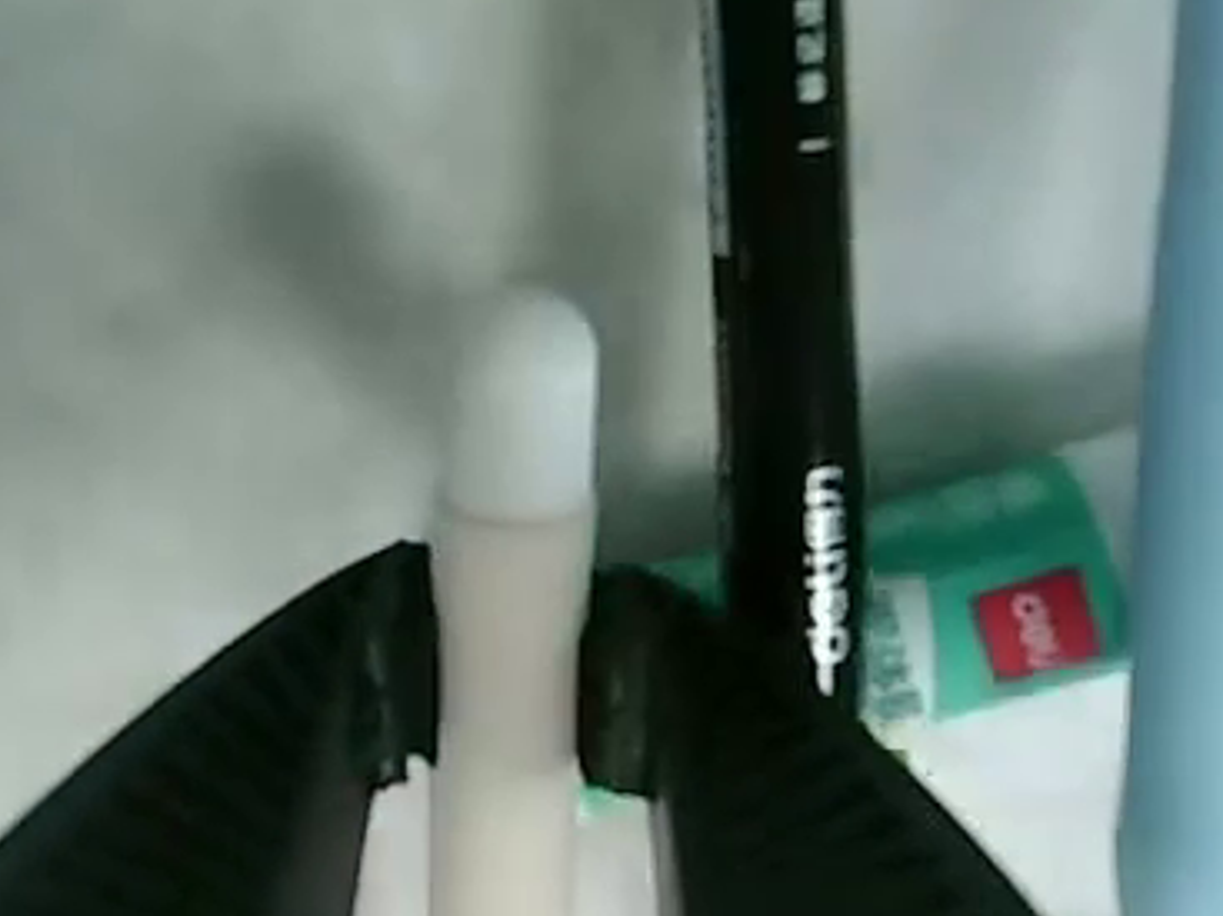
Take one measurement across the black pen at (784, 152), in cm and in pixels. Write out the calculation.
True span ≈ 1.1 cm
Edge pixels: (708, 155), (845, 151)
Span in pixels = √((845 - 708)² + (155 - 151)²) = 137 px
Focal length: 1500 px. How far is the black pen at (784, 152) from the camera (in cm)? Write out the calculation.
Distance from the camera = focal length · true span / span in pixels = 1500 · 1.1 / 137 = 12.0 cm
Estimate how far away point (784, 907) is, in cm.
9.2
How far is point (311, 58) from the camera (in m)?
0.126
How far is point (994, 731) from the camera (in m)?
0.154
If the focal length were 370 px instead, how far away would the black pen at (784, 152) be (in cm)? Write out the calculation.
Distance from the camera = focal length · true span / span in pixels = 370 · 1.1 / 137 = 3.0 cm
